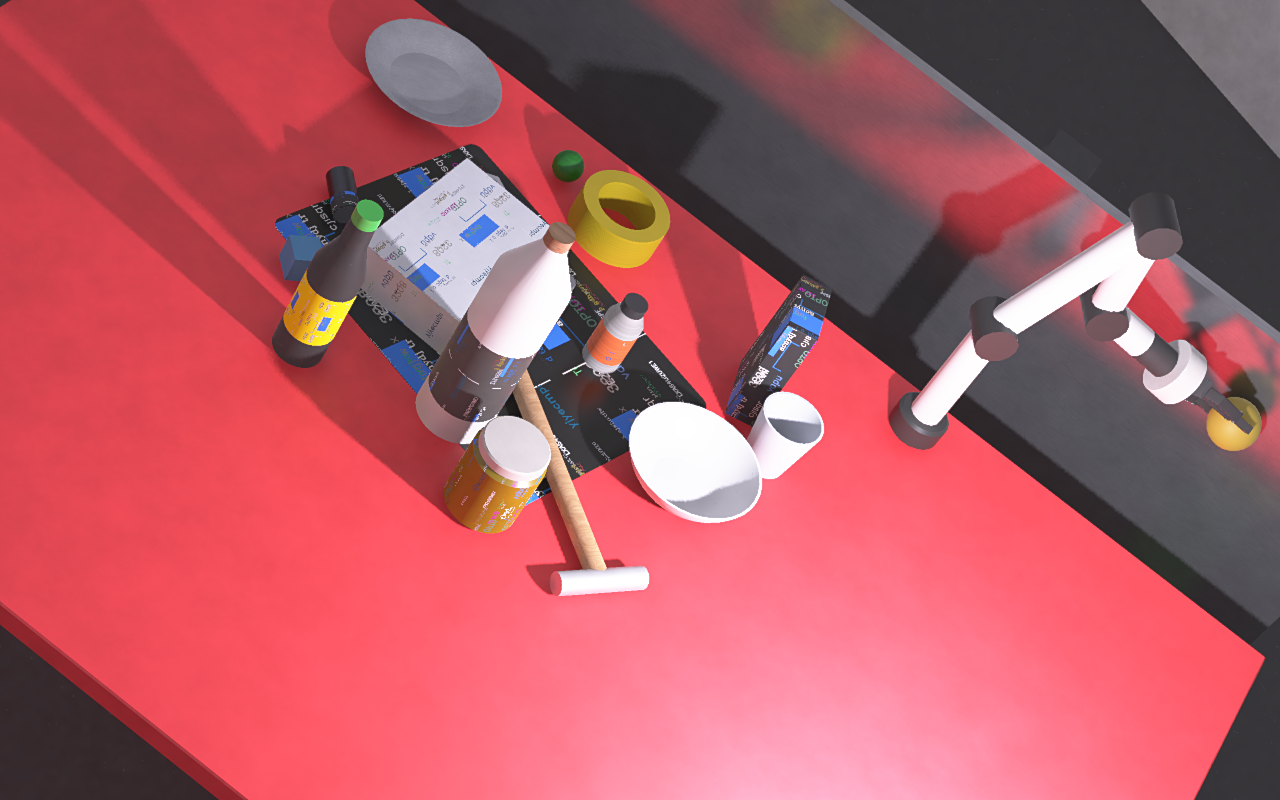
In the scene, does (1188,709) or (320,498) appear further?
(1188,709)

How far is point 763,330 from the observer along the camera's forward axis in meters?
3.270

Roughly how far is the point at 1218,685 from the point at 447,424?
1013mm

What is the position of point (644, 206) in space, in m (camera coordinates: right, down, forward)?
(0.006, -0.237, 3.364)

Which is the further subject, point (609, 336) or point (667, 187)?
point (667, 187)

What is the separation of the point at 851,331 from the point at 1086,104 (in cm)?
195.7

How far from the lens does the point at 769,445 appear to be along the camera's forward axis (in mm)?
3163

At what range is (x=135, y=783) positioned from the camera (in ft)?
11.670

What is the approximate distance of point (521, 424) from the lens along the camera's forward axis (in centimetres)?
294.0

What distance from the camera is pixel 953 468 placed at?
3.360 meters

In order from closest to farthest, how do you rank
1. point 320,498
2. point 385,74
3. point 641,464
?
point 320,498
point 641,464
point 385,74

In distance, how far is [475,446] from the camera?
9.570 ft

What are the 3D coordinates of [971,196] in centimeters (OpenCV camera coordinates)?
(41.5, -25.5, 343.8)

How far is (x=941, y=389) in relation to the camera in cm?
329.4

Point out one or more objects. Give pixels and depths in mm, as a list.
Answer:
- jar [497,474]: 2902 mm
- bottle [497,337]: 2911 mm

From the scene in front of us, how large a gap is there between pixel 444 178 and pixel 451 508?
1.466 feet

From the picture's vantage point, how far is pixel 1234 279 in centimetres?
528.0

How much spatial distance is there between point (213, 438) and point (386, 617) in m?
0.267
